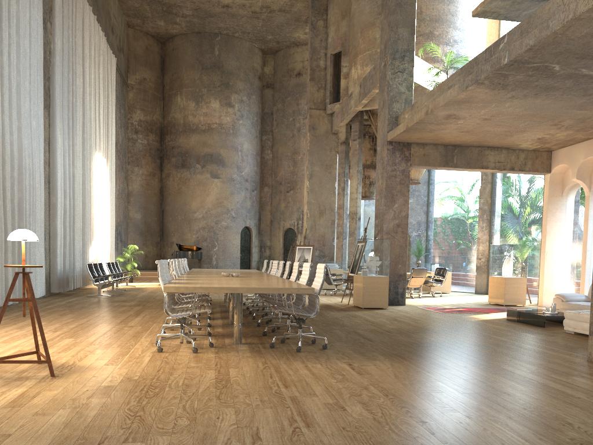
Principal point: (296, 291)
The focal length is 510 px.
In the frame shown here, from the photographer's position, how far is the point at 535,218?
3398 centimetres

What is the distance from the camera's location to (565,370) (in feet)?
17.0

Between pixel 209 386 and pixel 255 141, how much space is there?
75.5 ft

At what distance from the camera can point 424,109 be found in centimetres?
980

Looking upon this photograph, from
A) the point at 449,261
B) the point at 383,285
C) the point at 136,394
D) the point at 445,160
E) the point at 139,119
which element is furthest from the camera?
the point at 449,261

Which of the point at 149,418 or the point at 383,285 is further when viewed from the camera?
the point at 383,285

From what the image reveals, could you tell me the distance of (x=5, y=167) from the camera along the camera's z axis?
9450mm

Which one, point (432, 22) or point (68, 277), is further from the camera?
point (432, 22)

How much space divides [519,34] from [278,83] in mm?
20513

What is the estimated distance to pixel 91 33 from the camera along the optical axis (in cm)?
1595

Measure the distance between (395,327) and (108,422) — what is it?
5663mm

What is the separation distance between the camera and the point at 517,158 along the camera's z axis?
12440 millimetres

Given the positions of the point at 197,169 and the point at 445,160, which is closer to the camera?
the point at 445,160

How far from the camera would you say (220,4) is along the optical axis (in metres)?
21.3

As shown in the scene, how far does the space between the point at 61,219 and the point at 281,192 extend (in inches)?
569

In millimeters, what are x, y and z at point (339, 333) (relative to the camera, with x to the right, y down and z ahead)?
(620, 613, 7418)

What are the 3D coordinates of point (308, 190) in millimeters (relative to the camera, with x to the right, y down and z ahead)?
(435, -3682, 18666)

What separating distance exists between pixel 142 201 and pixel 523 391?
22.9 metres

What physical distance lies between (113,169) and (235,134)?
23.0ft

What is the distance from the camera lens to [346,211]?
20023 mm

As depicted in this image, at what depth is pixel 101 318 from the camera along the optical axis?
333 inches

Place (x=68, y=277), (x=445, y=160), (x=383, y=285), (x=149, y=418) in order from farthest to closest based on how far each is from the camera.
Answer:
(x=68, y=277)
(x=445, y=160)
(x=383, y=285)
(x=149, y=418)

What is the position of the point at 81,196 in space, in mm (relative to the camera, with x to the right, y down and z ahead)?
(-6303, -2771, 14909)
